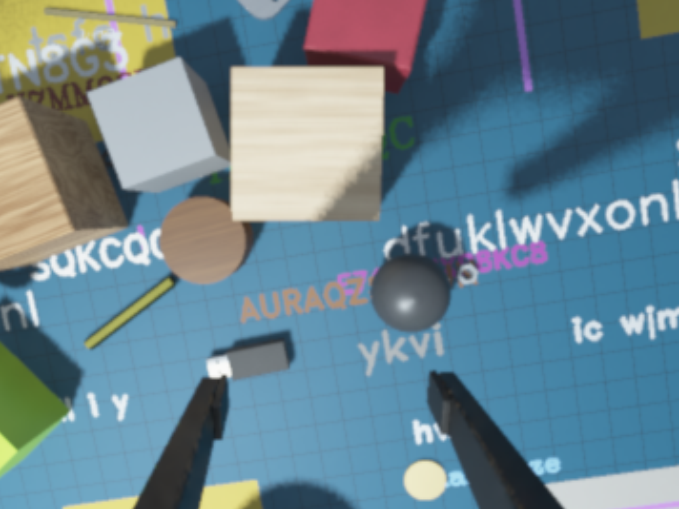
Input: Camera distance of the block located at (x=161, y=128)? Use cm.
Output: About 22.8 centimeters
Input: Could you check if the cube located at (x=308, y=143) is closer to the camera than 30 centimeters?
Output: Yes
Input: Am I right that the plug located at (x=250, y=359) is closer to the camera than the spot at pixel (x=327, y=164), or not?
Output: No
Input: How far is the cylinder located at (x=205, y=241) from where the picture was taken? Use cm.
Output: About 25.3 centimeters
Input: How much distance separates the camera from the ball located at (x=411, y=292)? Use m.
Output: About 0.240 meters
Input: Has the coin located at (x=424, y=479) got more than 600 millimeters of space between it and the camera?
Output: No
